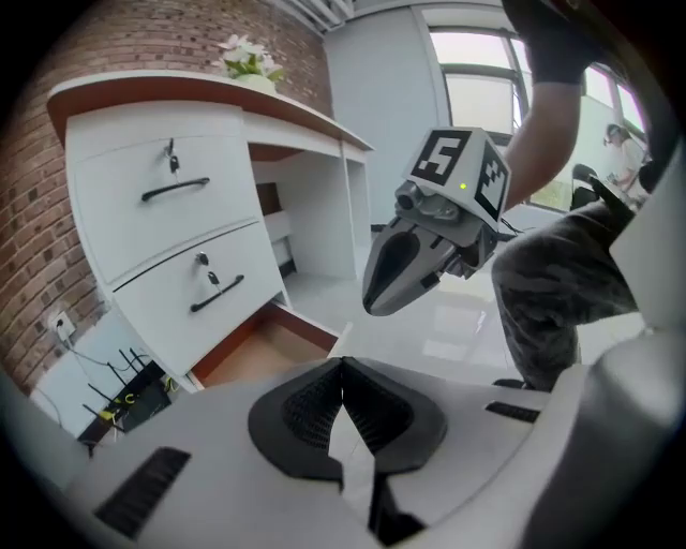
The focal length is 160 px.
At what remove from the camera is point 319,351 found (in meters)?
0.45

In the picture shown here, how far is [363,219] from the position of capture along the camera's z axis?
107.2 centimetres

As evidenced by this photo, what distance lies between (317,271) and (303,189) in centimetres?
52.0

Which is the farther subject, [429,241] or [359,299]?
[359,299]

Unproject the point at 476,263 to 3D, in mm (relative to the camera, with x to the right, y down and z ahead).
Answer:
(126, -11, 129)

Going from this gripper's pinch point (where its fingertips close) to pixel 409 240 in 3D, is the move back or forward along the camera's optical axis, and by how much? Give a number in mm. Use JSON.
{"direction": "forward", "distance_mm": 53}

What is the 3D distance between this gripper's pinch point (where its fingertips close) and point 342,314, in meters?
0.62

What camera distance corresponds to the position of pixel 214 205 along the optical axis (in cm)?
23.6

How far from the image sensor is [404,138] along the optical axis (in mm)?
1284

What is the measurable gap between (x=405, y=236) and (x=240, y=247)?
0.30 m

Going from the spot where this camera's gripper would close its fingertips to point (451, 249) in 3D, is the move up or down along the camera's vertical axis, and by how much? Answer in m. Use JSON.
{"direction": "up", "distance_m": 0.075}

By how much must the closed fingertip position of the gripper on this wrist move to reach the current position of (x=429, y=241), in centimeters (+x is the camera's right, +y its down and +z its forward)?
(7.1, -8.4, 2.8)

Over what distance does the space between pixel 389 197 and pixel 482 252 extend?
1788 millimetres

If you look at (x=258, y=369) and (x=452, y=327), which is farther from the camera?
(x=452, y=327)

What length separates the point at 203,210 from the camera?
21.8cm

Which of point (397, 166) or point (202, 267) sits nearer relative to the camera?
point (202, 267)

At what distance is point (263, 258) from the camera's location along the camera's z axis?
0.35 metres

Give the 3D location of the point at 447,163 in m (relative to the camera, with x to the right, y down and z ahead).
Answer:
(0.085, -0.091, 0.104)

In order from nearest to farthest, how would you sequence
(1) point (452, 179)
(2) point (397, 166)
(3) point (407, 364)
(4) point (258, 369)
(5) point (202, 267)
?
(1) point (452, 179)
(5) point (202, 267)
(4) point (258, 369)
(3) point (407, 364)
(2) point (397, 166)

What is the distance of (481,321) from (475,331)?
0.08 m

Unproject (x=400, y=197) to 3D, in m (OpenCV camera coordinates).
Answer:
(0.058, -0.079, 0.152)

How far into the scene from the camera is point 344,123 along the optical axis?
1407 millimetres

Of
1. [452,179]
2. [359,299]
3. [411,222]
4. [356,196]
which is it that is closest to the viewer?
[452,179]

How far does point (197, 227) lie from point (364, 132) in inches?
75.33

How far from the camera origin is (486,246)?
120mm

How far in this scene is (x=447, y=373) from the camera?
403 mm

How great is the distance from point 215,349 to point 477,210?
57.4 cm
